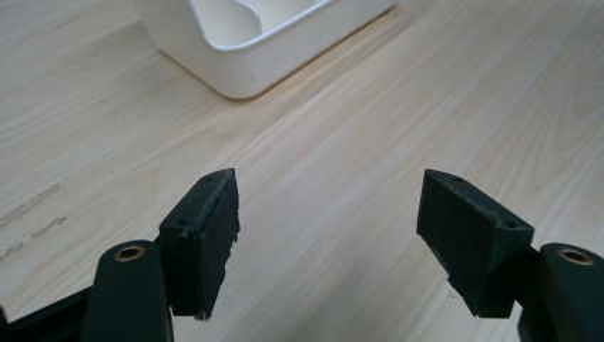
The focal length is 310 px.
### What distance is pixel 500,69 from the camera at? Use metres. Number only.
0.250

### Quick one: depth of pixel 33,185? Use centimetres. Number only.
19.7

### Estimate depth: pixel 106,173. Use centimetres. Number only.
20.1

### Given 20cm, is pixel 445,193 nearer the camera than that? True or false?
true

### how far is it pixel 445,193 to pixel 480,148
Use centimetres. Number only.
13.9

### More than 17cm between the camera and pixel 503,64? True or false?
true

